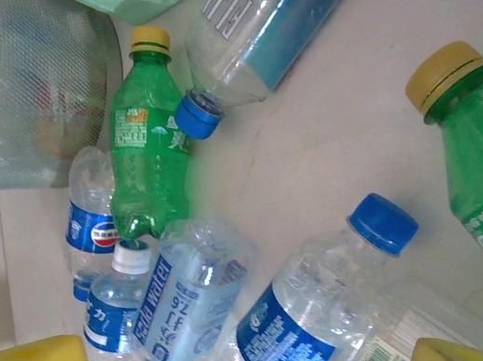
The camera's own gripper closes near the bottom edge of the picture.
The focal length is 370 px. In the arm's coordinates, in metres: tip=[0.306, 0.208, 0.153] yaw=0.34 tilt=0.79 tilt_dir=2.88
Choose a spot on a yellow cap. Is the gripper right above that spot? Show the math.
Yellow cap: at (456, 60)
Spot straight below the gripper: (381, 289)
Error right in the image ≈ 0.028 m
Error up in the image ≈ 0.096 m
Image right, in the arm's axes = (cos(yaw), sin(yaw)) = (cos(0.34), sin(0.34)) = (0.943, 0.333)
Image up, in the arm's axes = (-sin(yaw), cos(yaw)) = (-0.333, 0.943)
Move = error right × image right + error up × image up = 0.028 × (0.943, 0.333) + 0.096 × (-0.333, 0.943) = (-0.006, 0.100) m
Goal = tip + move = (0.306, 0.208) + (-0.006, 0.100) = (0.300, 0.308) m
Length of the move = √((-0.006)² + 0.100²) = 0.100 m
Lined up (within 0.02 m)? 0.100 ≥ 0.02, so no
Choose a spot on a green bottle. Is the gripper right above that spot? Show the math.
Green bottle: at (149, 145)
Spot straight below the gripper: (381, 289)
Error right in the image ≈ -0.167 m
Error up in the image ≈ 0.081 m
Image right, in the arm's axes = (cos(yaw), sin(yaw)) = (cos(0.34), sin(0.34)) = (0.943, 0.333)
Image up, in the arm's axes = (-sin(yaw), cos(yaw)) = (-0.333, 0.943)
Move = error right × image right + error up × image up = -0.167 × (0.943, 0.333) + 0.081 × (-0.333, 0.943) = (-0.184, 0.021) m
Goal = tip + move = (0.306, 0.208) + (-0.184, 0.021) = (0.122, 0.229) m
Length of the move = √((-0.184)² + 0.021²) = 0.185 m
Lined up (within 0.02 m)? 0.185 ≥ 0.02, so no
